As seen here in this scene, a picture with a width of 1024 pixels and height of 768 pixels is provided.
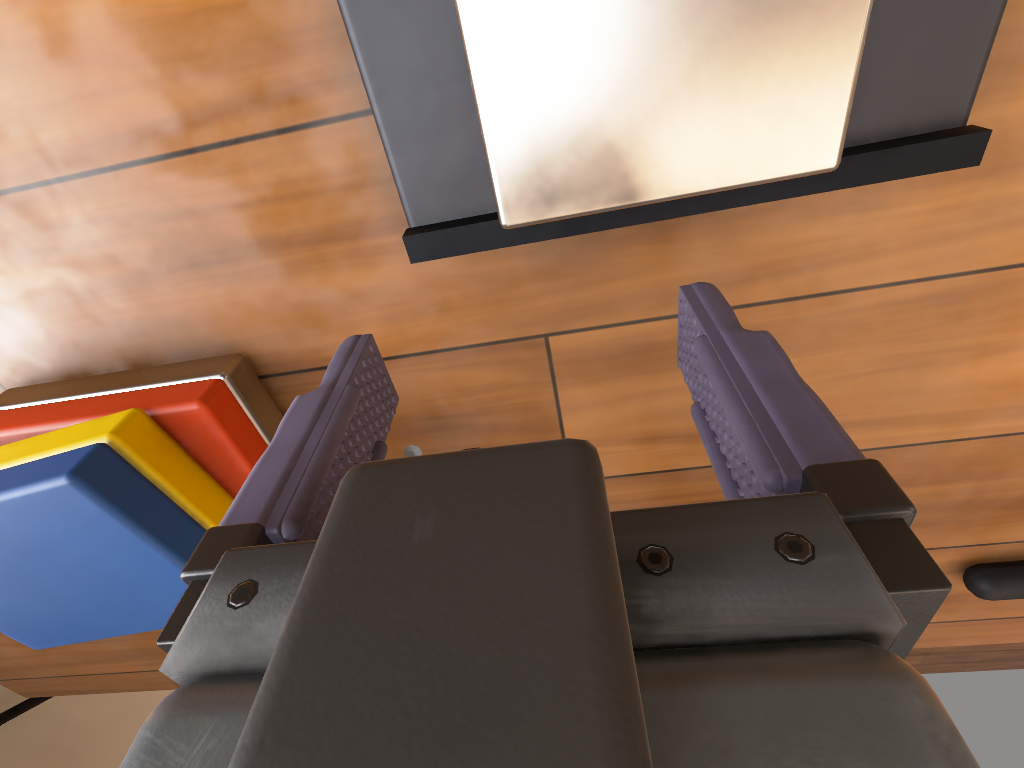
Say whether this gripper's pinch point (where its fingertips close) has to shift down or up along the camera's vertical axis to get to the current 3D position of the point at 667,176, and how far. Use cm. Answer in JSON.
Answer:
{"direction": "up", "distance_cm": 6.0}

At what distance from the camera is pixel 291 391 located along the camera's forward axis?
29.5 cm

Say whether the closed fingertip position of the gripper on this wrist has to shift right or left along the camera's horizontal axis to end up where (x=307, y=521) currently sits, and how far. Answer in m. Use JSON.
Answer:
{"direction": "left", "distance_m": 0.050}

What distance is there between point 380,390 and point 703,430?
0.096 meters

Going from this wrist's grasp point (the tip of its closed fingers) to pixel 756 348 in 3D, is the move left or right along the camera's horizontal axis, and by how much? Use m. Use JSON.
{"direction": "right", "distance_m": 0.052}

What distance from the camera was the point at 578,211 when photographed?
178 mm

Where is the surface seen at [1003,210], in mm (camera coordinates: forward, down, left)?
(220, -78, -222)

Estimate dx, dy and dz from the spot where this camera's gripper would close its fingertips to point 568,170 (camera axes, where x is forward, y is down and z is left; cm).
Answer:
(1.2, -6.2, -1.5)

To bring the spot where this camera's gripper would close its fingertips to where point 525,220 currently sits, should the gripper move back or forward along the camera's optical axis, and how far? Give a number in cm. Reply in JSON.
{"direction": "forward", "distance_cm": 2.2}

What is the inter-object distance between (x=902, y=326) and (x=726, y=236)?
115 millimetres

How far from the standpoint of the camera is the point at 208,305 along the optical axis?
0.260 metres

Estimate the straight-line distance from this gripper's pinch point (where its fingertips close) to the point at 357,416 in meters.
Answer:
0.057

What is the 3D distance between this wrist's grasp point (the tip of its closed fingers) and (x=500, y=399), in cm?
13.9

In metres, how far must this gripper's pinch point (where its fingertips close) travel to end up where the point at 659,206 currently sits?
0.086

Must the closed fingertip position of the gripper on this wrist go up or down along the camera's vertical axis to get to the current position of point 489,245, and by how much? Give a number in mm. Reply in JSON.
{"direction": "up", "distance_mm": 46}

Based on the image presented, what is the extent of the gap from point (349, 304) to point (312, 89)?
9.8cm

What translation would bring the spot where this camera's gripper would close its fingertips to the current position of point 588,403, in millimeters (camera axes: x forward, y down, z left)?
(137, 24, -42)

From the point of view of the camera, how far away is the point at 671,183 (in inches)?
6.73

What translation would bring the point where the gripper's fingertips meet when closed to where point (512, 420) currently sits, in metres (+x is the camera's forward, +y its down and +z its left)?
(0.147, 0.035, 0.004)

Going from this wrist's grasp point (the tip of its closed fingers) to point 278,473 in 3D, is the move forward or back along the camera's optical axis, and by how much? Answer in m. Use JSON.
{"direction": "back", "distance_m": 0.050}
